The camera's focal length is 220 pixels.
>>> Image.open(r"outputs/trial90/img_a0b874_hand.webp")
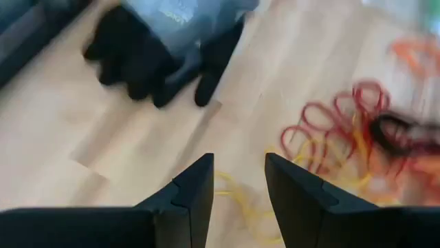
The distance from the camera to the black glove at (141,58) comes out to 21.4 centimetres.
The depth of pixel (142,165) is 21.1 centimetres.
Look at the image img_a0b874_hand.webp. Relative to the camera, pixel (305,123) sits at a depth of 24.0 centimetres.
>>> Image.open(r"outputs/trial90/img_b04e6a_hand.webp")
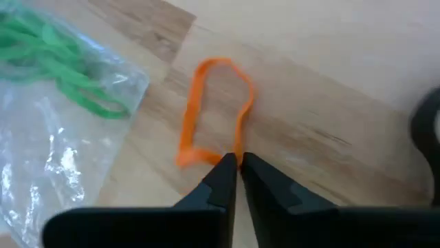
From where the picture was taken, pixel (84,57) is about 12.9 centimetres away.
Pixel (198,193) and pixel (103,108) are 9.1 centimetres apart.
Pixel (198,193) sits 6.5 centimetres from the camera.
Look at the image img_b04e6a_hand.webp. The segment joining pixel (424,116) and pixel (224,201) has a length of 7.7 centimetres.
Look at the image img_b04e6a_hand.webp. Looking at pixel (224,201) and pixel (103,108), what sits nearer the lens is pixel (224,201).
